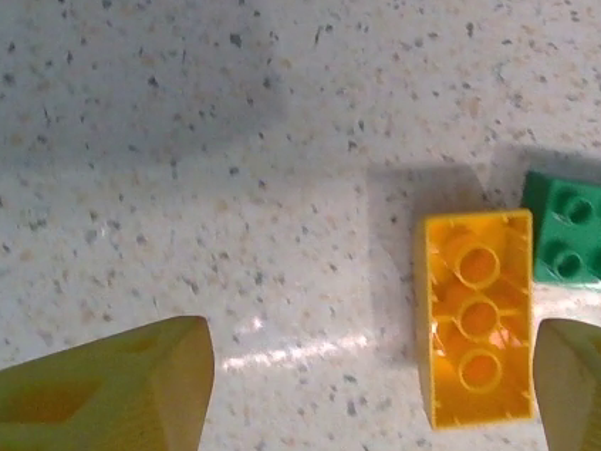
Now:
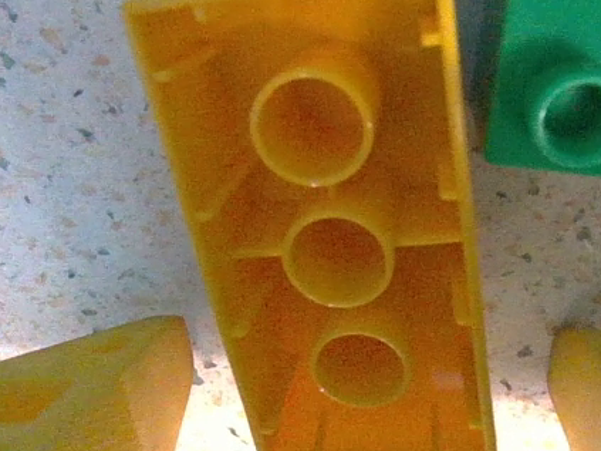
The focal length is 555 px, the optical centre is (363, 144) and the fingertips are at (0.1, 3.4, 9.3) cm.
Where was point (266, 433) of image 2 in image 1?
[437, 406]
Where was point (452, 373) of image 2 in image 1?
[517, 370]
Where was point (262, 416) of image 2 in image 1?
[437, 397]
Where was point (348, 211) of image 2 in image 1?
[486, 299]
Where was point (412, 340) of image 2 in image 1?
[503, 355]
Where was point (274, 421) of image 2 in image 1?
[437, 403]
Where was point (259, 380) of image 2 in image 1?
[438, 377]
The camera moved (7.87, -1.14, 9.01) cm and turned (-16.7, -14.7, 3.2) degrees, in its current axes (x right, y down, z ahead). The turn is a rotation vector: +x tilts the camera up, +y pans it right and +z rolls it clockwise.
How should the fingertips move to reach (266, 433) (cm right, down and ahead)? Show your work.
Match in image 1: (437, 406)
Lens distortion: small
Without the rotation = (437, 406) rotated by (16.7, 14.7, -3.2) degrees = (588, 230)
Shift in x = 588 − 266 = 322 px
Pixels from centre = 588 − 363 = 225 px
Depth = (focal length × move right − pixels from centre × move ahead) ÷ shift = (555 × 7.87 − 225 × 9.01) ÷ 322 = (4367.85 − 2027.25) ÷ 322 = 2340.6 ÷ 322 = 7.3 cm
Right of the camera = (x − centre x) × depth ÷ focal length = (266 − 363) × 7.3 ÷ 555 = -1.3 cm
Down from the camera = (y − centre y) × depth ÷ focal length = (433 − 144) × 7.3 ÷ 555 = 3.8 cm
Offset = (right, down, depth) − fingertips = (-1.3, 3.8, 7.3) − (0.1, 3.4, 9.3) = (-1.4, 0.4, -2.0) cm
Between the fingers? yes
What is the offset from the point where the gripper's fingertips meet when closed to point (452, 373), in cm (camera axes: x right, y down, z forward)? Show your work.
Match in image 1: (517, 370)
Lens distortion: small
Without the rotation = (517, 370) rotated by (16.7, 14.7, -3.2) degrees = (677, 198)
Shift in x = 677 − 452 = 225 px
Pixels from centre = 677 − 363 = 314 px
Depth = (focal length × move right − pixels from centre × move ahead) ÷ shift = (555 × 7.87 − 314 × 9.01) ÷ 225 = (4367.85 − 2829.14) ÷ 225 = 1538.71 ÷ 225 = 6.8 cm
Right of the camera = (x − centre x) × depth ÷ focal length = (452 − 363) × 6.8 ÷ 555 = 1.1 cm
Down from the camera = (y − centre y) × depth ÷ focal length = (373 − 144) × 6.8 ÷ 555 = 2.8 cm
Offset = (right, down, depth) − fingertips = (1.1, 2.8, 6.8) − (0.1, 3.4, 9.3) = (1.0, -0.6, -2.5) cm
Between the fingers? maybe
